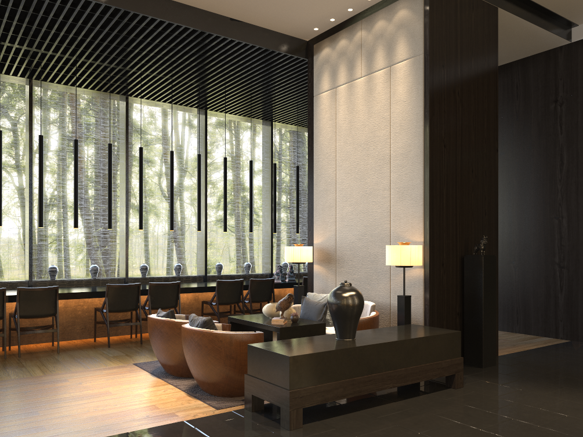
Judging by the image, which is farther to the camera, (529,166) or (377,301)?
(529,166)

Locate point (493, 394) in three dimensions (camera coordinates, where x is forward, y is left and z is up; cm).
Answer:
(440, -177, -154)

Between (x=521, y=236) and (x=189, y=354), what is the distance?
5620 mm

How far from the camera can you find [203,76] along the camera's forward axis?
321 inches

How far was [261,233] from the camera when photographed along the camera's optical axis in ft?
34.6

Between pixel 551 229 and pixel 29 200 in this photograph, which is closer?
pixel 551 229

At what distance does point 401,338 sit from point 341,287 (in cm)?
68

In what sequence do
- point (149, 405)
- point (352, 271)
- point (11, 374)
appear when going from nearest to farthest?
point (149, 405) < point (11, 374) < point (352, 271)

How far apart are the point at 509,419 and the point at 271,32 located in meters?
5.43

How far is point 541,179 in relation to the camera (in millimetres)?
7576

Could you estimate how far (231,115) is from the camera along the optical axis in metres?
10.2

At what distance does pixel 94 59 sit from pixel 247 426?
6441 mm

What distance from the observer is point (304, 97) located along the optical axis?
9.11 m

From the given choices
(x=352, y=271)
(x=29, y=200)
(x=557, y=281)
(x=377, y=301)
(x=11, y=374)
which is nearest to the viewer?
(x=11, y=374)

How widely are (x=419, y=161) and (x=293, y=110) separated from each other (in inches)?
188

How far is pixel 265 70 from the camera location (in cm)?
783

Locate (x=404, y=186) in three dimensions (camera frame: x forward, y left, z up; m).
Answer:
(5.75, -1.26, 0.35)

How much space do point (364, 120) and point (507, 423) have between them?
3.86 meters

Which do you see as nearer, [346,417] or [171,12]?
[346,417]

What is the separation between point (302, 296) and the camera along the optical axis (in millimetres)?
6269

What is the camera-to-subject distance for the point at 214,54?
7.17 m

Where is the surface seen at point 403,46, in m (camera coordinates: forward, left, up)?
(5.86, -1.25, 1.92)

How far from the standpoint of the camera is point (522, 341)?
23.1 feet
